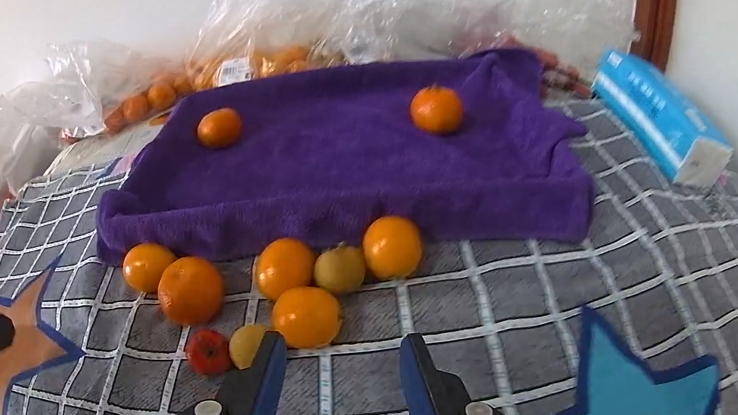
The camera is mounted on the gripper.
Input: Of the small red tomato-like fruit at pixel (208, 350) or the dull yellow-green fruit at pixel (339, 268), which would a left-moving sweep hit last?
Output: the small red tomato-like fruit
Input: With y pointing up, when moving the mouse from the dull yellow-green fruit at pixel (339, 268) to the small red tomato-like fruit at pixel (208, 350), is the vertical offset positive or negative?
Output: negative
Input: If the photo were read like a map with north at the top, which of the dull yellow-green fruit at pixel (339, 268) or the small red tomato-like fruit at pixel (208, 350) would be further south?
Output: the small red tomato-like fruit
